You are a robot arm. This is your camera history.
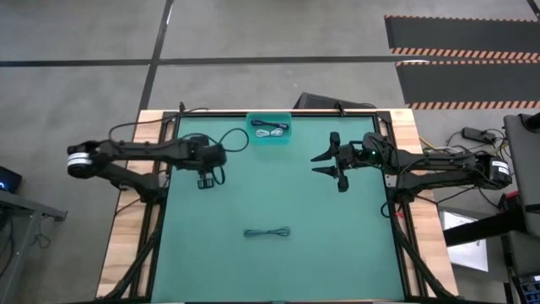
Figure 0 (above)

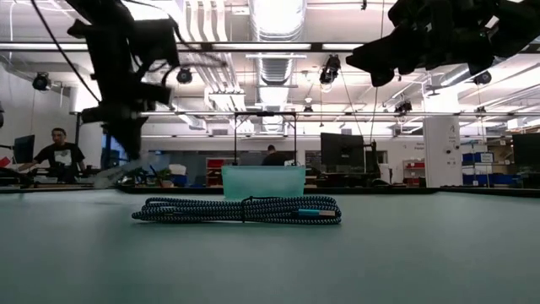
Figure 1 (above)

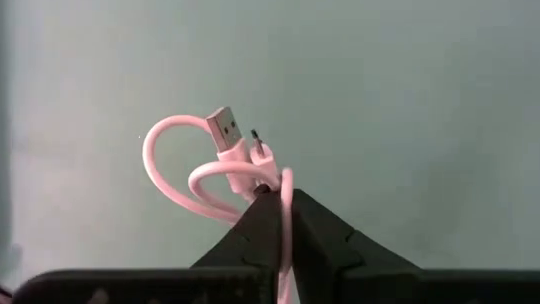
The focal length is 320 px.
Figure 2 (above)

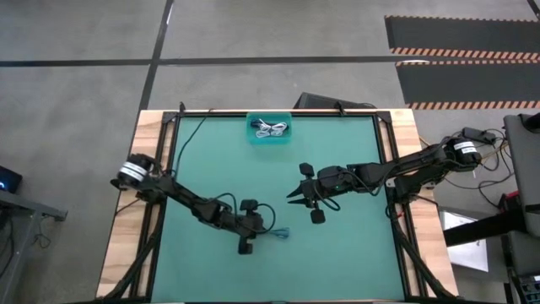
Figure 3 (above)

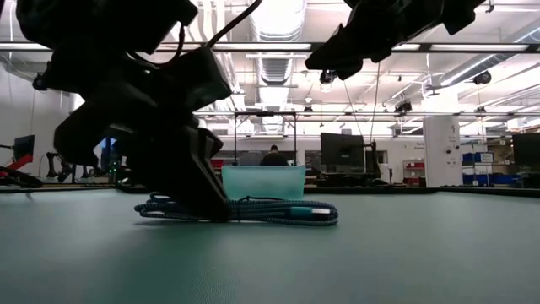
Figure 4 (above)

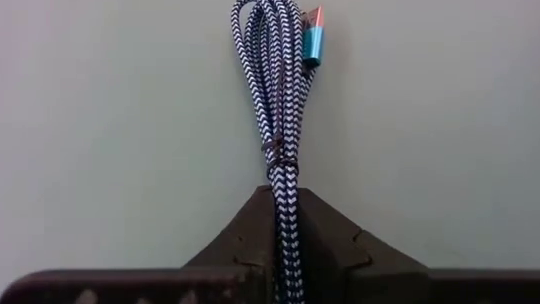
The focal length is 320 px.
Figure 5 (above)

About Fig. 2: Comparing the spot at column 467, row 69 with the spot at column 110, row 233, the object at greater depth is the spot at column 110, row 233.
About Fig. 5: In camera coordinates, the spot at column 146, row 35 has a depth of 13.0 centimetres.
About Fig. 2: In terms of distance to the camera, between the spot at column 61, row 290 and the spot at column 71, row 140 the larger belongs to the spot at column 71, row 140.
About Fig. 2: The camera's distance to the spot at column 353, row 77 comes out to 15.6 centimetres.
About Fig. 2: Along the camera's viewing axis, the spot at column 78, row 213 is 22.6 centimetres out.
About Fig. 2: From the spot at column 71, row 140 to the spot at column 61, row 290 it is 21.6 centimetres.
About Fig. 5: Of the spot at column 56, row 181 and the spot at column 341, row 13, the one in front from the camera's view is the spot at column 56, row 181.
